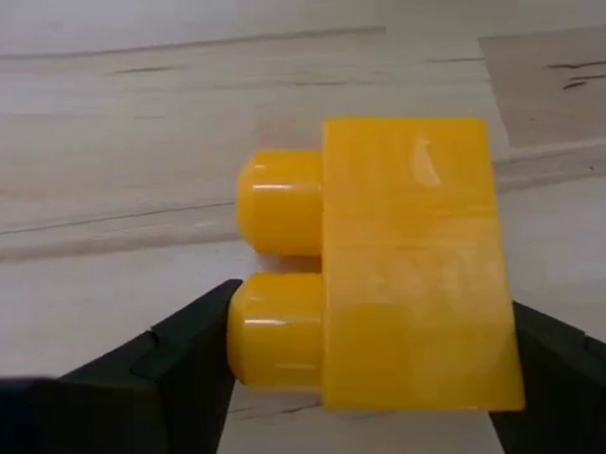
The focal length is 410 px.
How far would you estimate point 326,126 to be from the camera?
0.320 feet

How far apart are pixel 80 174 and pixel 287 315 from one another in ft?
0.277

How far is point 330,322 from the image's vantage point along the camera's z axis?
0.081m

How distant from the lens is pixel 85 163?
128 millimetres

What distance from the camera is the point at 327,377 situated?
7.8 cm

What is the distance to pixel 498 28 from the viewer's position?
14.3 centimetres

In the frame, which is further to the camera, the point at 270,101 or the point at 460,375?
the point at 270,101

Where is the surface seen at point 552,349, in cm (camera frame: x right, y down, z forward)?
(4.3, 2.1, 6.8)

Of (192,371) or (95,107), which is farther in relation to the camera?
(95,107)

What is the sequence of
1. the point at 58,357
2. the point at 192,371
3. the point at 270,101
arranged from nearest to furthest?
the point at 192,371 < the point at 58,357 < the point at 270,101

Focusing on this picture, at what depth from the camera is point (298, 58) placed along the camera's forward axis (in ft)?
0.458

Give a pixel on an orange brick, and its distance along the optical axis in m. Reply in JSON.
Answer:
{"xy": [392, 266], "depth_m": 0.084}

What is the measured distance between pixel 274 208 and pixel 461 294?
0.046 m

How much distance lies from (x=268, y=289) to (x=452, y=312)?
0.038m

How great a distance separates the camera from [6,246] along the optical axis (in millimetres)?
120

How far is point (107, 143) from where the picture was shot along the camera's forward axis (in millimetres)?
130

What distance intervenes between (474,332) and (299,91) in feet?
0.305

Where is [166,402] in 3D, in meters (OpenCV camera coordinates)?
(-0.020, 0.026, 0.062)
